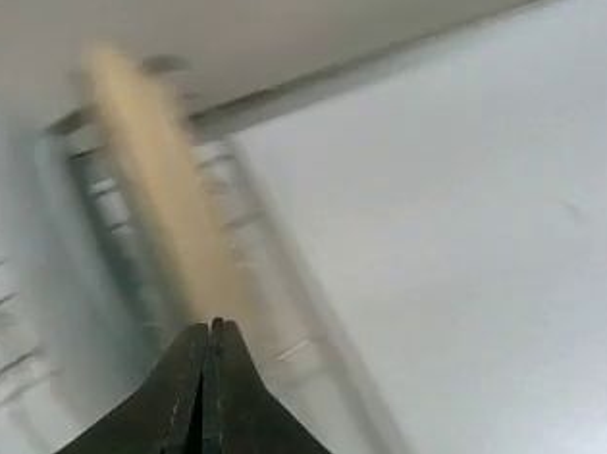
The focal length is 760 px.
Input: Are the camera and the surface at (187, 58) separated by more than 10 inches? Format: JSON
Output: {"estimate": true}
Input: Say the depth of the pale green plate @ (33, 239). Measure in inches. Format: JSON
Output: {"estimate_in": 11.9}
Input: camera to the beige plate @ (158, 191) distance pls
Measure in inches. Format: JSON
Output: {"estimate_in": 12.3}
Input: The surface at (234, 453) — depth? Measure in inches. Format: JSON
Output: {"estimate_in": 3.3}
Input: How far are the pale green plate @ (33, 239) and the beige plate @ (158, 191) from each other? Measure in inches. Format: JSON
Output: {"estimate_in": 2.2}
